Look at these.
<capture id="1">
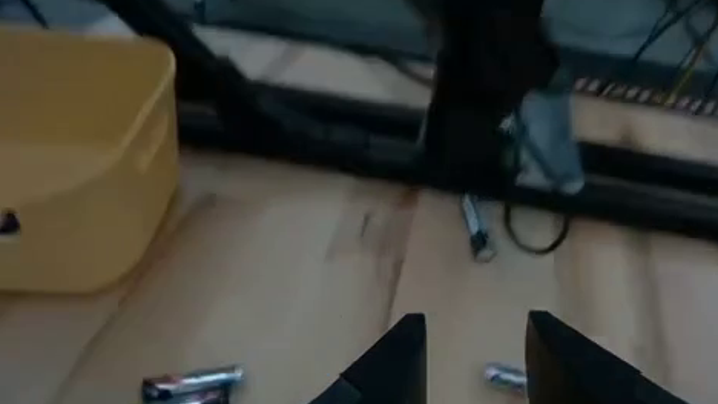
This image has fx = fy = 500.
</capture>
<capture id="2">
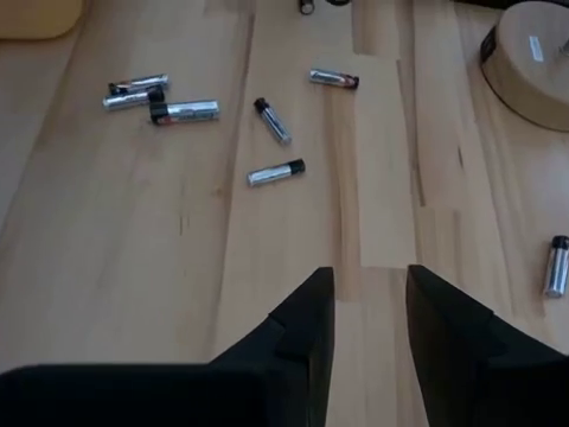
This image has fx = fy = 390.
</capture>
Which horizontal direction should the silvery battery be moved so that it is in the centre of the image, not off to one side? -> left
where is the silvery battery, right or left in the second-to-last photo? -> right
